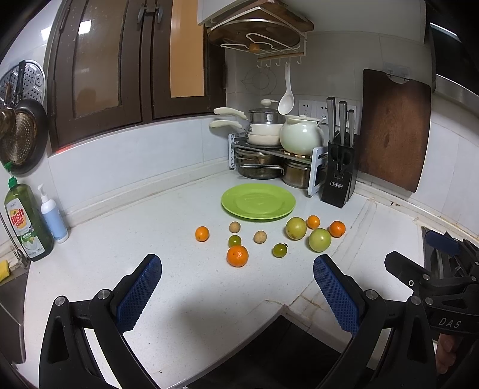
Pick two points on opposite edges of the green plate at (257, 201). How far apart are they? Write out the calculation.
Physical span ≈ 21.9 cm
Edge pixels: (221, 199), (295, 203)
Apparent span = sqrt((295 - 221)^2 + (203 - 199)^2) = 74 px
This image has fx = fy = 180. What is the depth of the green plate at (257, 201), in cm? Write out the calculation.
Distance = focal length * physical span / apparent span = 180 * 21.9 / 74 = 53.3 cm
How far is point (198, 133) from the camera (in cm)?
68.2
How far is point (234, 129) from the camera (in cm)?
78.6
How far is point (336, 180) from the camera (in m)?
0.511
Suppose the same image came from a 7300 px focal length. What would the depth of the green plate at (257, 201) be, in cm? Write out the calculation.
Distance = focal length * physical span / apparent span = 7300 * 21.9 / 74 = 2160.4 cm
